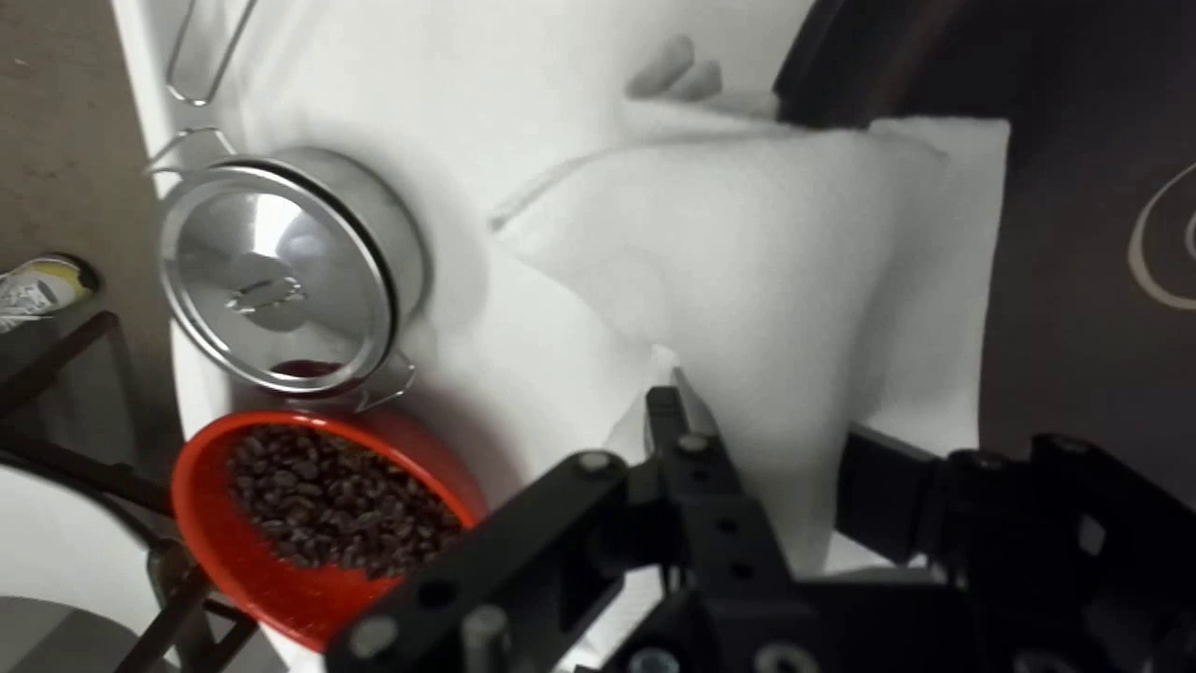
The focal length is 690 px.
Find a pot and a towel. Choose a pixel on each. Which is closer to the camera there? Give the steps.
Pot: at (292, 255), depth ≈ 26.5 cm
Towel: at (774, 249), depth ≈ 12.8 cm
Compare the depths: 12.8 < 26.5
Closer to the camera: towel
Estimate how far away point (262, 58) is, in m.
0.272
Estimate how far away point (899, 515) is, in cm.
12.7
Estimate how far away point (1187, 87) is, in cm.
20.2
